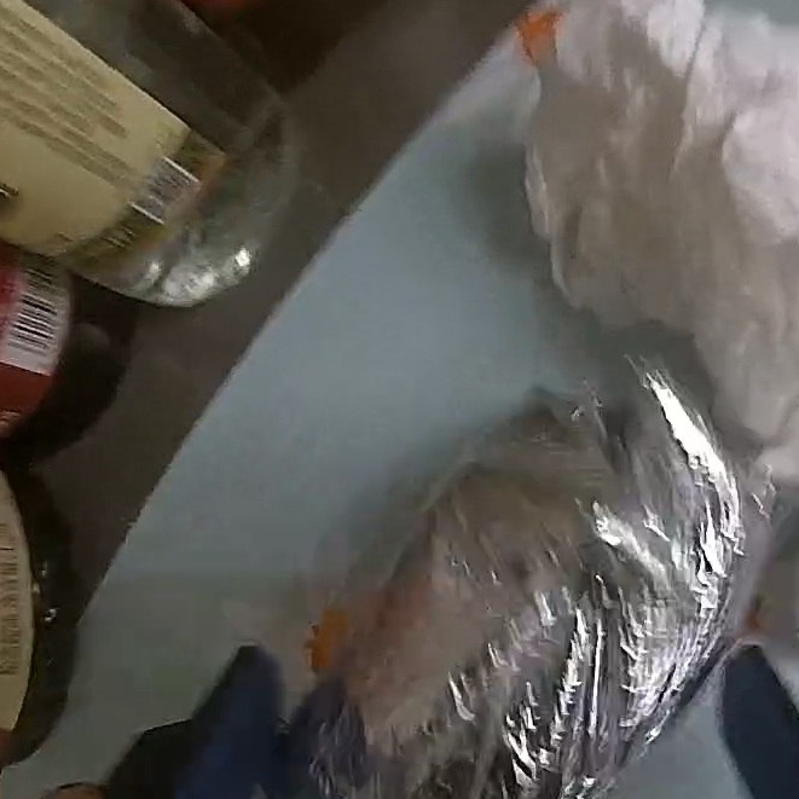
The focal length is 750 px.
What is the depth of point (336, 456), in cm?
16.2
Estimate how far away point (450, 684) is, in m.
0.10
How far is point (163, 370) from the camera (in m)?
0.18
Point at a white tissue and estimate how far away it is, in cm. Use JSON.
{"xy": [699, 194], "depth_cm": 10.2}
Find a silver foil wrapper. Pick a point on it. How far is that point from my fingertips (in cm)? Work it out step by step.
Where the fingertips would meet: at (503, 664), depth ≈ 13.1 cm
Silver foil wrapper: at (565, 597), depth ≈ 9.9 cm
Ahead = object depth - fingertip depth = 9.9 - 13.1 = -3.2 cm
Right of the fingertips ≈ 0.8 cm
Down from the fingertips ≈ -1.8 cm
Total distance = √(ahead² + right² + down²) = √((-3.2)² + 0.8² + (-1.8)²) = 3.8 cm
